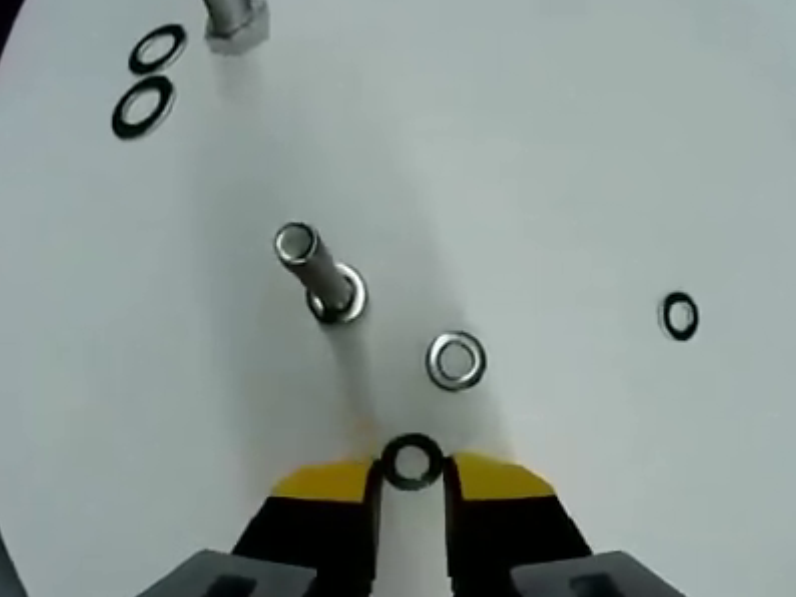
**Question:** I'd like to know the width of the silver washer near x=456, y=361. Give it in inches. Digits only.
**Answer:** 0.8

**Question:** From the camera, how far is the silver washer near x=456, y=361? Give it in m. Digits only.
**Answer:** 0.135

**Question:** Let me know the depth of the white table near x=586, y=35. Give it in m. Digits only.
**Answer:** 0.172

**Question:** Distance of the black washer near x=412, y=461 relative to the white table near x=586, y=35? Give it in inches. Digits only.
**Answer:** 8.0

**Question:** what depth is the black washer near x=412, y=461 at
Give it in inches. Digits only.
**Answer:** 5.0

